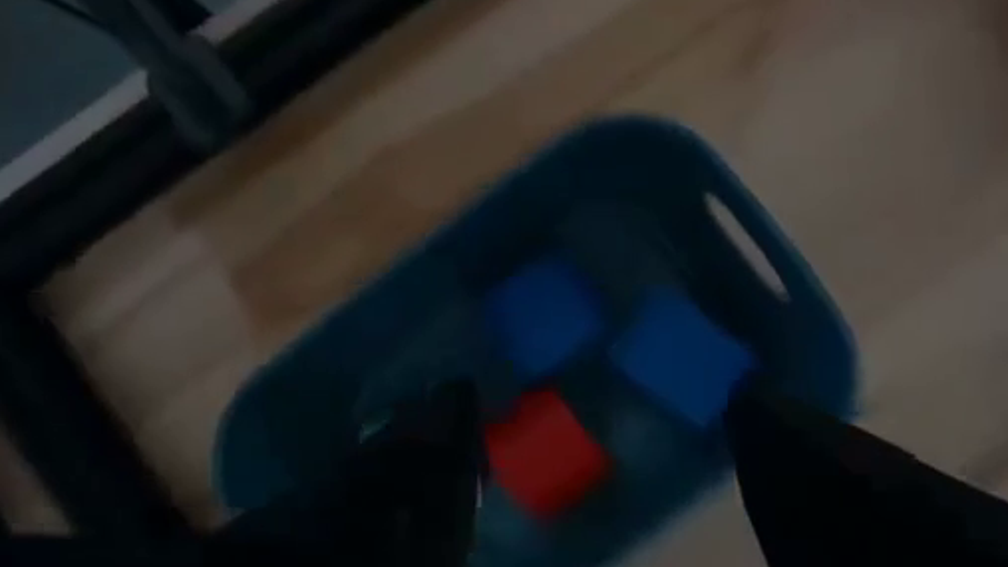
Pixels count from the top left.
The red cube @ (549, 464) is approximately 3.0 centimetres in width.
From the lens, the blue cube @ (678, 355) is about 19.3 centimetres away.
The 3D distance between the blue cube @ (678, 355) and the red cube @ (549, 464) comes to 5.1 centimetres.
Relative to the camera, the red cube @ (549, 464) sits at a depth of 19.4 centimetres.
